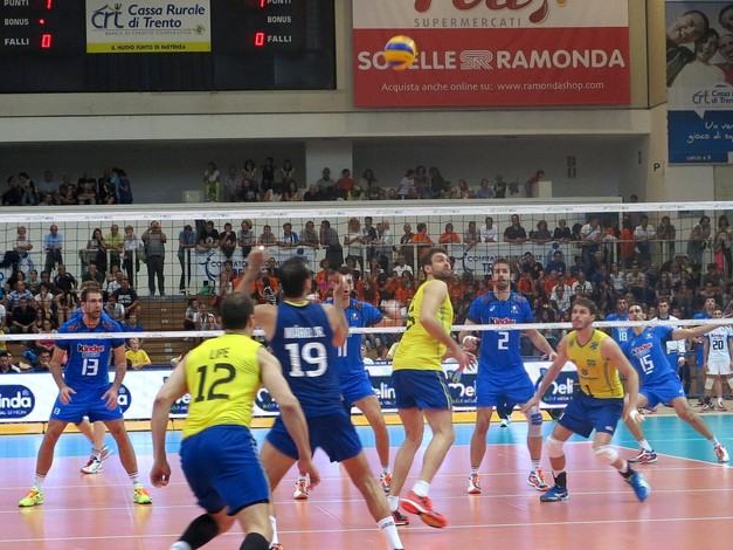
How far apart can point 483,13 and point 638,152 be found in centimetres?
588

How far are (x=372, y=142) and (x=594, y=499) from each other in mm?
21997

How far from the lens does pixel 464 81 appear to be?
29152mm

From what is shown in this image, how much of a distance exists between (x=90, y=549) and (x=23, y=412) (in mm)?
10849

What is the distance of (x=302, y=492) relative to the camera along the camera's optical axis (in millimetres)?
10415

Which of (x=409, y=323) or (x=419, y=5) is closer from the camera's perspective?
(x=409, y=323)

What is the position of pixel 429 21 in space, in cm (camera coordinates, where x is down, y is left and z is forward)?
(-646, -161, 2890)

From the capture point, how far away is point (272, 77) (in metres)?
27.4

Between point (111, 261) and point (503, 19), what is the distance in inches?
483

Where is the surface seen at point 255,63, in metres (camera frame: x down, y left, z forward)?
(-5.07, 2.67, 27.18)

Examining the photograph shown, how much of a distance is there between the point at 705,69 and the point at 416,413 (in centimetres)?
2241

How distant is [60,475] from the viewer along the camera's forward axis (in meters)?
12.8

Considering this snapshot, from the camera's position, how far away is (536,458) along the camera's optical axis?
1060 centimetres

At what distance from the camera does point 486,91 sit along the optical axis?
2926cm

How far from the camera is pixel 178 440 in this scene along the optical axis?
655 inches

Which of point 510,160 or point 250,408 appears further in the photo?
point 510,160

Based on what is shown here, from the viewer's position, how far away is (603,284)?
21.3m

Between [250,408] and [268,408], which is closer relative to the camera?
[250,408]

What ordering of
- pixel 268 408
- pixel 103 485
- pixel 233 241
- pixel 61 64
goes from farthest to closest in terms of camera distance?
1. pixel 61 64
2. pixel 233 241
3. pixel 268 408
4. pixel 103 485

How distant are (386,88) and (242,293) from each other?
23221mm

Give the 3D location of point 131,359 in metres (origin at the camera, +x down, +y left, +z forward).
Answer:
(1.43, 3.97, 19.15)

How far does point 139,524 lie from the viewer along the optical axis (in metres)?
9.14

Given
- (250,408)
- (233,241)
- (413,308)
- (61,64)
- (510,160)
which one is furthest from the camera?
(510,160)
